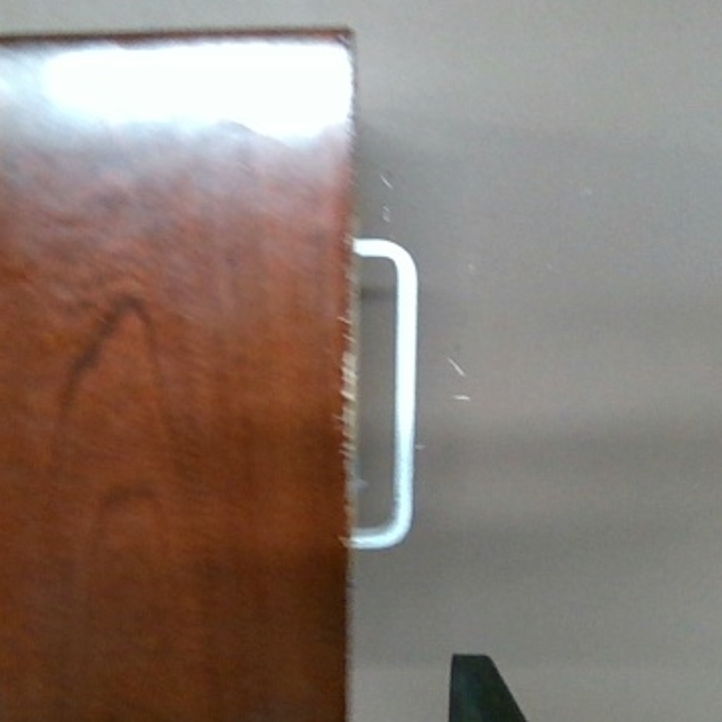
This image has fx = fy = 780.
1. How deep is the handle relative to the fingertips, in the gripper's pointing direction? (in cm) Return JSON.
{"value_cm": 41.8}
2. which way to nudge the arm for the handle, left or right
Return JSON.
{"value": "right"}
